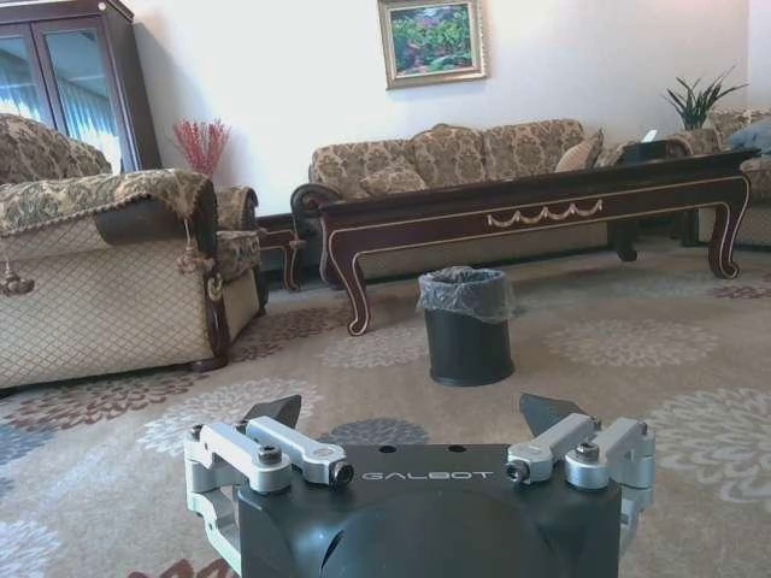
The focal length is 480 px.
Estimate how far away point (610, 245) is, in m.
3.052
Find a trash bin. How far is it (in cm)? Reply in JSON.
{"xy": [466, 301], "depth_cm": 114.0}
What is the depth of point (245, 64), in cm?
352.3
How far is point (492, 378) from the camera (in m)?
1.202
